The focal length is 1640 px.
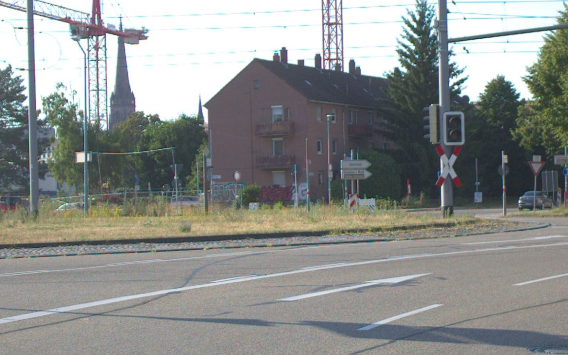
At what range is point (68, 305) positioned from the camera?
19650 millimetres

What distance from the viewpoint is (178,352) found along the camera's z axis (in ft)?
47.5

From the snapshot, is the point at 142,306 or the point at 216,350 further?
the point at 142,306

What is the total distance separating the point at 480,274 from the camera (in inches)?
947

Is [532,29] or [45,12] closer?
[532,29]

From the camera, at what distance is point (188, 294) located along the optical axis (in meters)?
21.1

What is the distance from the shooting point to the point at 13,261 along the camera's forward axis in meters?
28.8

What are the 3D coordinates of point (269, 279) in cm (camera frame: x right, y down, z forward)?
(-20, 147, 2364)

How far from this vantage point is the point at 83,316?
18260 mm

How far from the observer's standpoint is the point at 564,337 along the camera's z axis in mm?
15620

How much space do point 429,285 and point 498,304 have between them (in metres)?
3.13

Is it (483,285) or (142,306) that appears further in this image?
(483,285)

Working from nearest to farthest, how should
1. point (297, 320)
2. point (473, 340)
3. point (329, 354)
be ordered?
point (329, 354) → point (473, 340) → point (297, 320)

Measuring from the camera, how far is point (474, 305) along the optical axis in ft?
63.4

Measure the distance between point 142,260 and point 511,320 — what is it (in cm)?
1192

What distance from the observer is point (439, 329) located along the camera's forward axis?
1639 centimetres

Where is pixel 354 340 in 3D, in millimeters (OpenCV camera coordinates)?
(664, 1533, 15513)

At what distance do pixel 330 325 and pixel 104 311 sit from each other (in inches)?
126

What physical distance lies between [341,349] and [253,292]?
22.1 feet

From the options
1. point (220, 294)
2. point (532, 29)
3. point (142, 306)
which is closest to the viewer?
point (142, 306)

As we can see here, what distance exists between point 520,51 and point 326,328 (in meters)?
38.1

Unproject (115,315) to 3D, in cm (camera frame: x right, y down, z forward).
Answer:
(-189, 154, 1833)

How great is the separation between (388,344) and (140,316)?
13.6 feet
